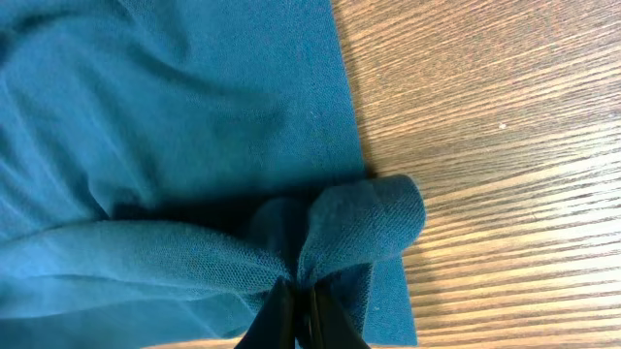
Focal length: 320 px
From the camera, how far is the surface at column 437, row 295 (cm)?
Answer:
18.5
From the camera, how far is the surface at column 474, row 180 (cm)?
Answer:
15.9
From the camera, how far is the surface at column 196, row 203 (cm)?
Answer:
21.4
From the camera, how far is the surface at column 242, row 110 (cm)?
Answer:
18.2
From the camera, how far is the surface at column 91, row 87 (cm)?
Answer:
20.4
